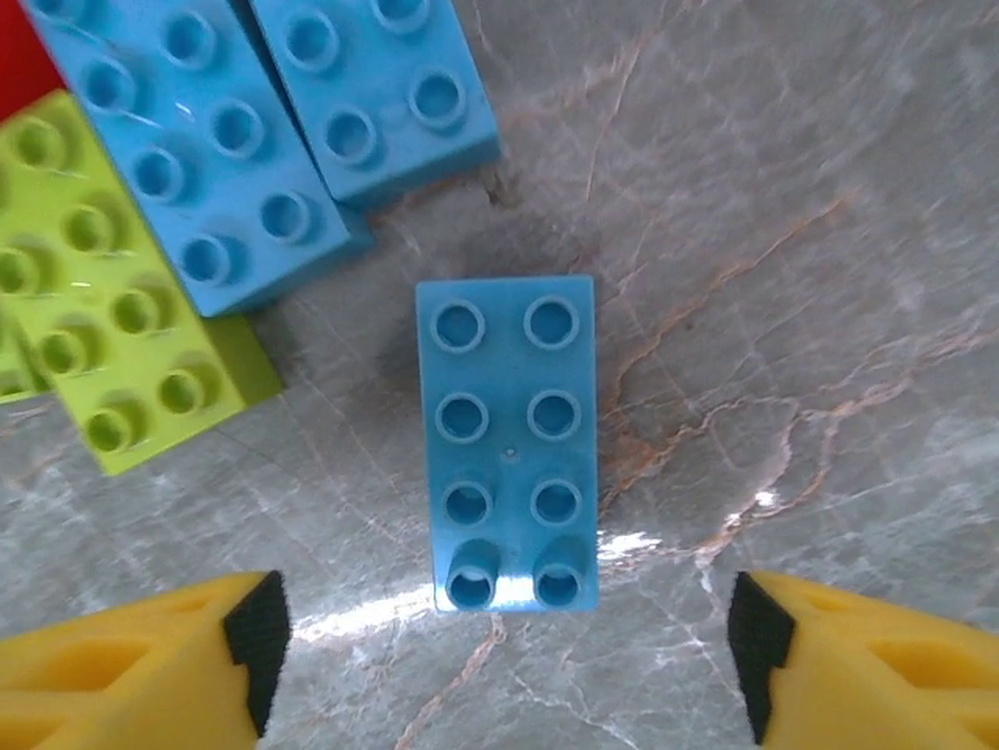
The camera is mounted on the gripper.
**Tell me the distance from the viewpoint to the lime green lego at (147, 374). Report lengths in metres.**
0.112

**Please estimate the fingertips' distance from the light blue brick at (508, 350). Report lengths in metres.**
0.041

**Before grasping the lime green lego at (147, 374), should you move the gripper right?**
Nope

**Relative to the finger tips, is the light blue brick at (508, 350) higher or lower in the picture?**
Higher

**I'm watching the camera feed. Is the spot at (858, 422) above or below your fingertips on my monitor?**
Above

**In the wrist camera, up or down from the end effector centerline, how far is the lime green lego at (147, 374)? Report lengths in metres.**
0.023 up

